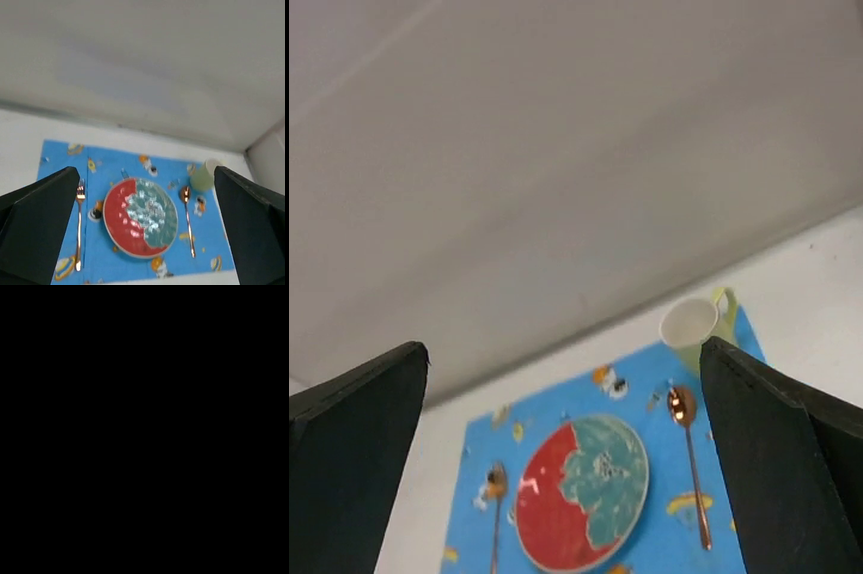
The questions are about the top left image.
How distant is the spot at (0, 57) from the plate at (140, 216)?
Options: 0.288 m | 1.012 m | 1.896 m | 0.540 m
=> 0.540 m
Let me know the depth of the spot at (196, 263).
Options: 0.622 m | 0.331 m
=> 0.622 m
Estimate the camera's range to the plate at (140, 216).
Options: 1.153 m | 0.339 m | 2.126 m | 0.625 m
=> 0.625 m
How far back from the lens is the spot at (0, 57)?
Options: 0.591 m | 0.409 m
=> 0.591 m
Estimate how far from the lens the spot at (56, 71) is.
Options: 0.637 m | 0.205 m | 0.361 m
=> 0.637 m
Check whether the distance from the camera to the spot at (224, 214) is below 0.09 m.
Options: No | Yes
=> No
